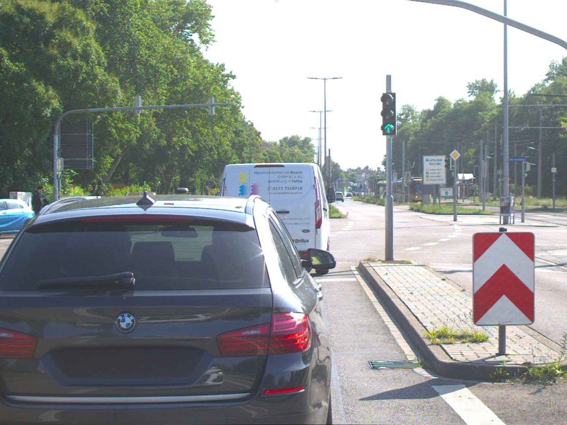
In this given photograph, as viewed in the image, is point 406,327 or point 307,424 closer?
point 307,424

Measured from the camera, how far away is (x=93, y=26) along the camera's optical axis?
2383 inches

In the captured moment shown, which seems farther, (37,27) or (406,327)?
(37,27)

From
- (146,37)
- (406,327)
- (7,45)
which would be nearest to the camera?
(406,327)

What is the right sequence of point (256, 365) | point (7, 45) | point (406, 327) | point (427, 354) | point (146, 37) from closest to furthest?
point (256, 365) < point (427, 354) < point (406, 327) < point (7, 45) < point (146, 37)

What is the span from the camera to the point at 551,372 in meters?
9.45

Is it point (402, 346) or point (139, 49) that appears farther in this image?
point (139, 49)

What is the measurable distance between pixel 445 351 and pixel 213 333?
5399 mm

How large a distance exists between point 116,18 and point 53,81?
11.2 metres

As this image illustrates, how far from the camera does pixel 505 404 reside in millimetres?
8632

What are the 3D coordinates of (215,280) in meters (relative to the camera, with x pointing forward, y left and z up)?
(5.34, 0.30, -0.30)

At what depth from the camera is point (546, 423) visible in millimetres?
7995

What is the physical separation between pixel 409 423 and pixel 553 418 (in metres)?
1.03

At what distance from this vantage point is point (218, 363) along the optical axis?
207 inches

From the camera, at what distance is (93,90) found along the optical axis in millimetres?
59234

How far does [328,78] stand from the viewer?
256ft

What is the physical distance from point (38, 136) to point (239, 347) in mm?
52608

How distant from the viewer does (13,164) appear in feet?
199

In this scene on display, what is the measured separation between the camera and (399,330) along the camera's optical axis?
12.9 m

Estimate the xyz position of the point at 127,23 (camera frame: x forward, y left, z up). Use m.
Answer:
(65.69, 8.43, 10.14)

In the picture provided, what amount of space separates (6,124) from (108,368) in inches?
2042

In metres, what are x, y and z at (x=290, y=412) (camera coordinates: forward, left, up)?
(5.24, -0.03, -0.86)

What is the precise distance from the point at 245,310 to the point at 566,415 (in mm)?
3640
